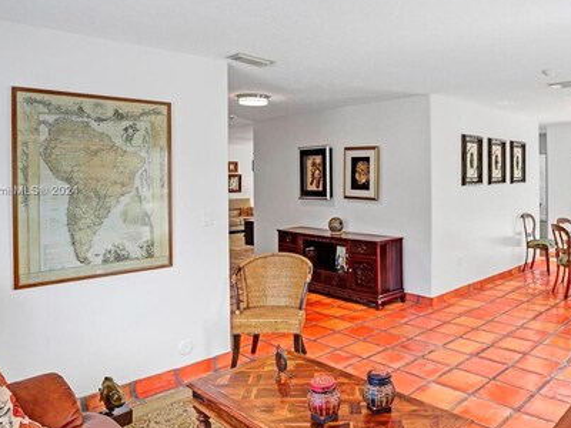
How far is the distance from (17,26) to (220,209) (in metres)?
1.68

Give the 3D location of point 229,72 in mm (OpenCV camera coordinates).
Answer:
(-457, -1198, 3988)

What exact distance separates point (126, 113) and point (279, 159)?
3850 millimetres

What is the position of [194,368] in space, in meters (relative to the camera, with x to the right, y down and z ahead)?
(-0.64, 1.13, 3.63)

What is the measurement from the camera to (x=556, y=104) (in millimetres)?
5345

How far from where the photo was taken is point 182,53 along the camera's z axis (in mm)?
3423

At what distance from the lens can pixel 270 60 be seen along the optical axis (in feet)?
11.6

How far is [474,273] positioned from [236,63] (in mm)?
3910

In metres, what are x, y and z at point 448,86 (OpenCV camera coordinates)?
(1.62, -1.27, 4.41)

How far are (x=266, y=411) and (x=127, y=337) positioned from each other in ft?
5.10

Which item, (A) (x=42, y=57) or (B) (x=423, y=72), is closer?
(A) (x=42, y=57)

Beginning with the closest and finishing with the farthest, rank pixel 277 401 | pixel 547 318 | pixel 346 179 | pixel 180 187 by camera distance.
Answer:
pixel 277 401 → pixel 180 187 → pixel 547 318 → pixel 346 179

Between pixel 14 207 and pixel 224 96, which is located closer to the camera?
pixel 14 207

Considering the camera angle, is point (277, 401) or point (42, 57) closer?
point (277, 401)

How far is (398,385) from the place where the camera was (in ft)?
10.5

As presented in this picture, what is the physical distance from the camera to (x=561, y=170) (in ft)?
24.7

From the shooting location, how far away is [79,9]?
8.52 ft

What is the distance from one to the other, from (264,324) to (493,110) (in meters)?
4.31

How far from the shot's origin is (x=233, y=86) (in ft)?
15.1

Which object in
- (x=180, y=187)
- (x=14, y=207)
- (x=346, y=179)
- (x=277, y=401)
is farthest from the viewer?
(x=346, y=179)

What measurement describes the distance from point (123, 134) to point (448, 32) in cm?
220

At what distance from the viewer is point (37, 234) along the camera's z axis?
300 cm

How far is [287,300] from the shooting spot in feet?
13.2
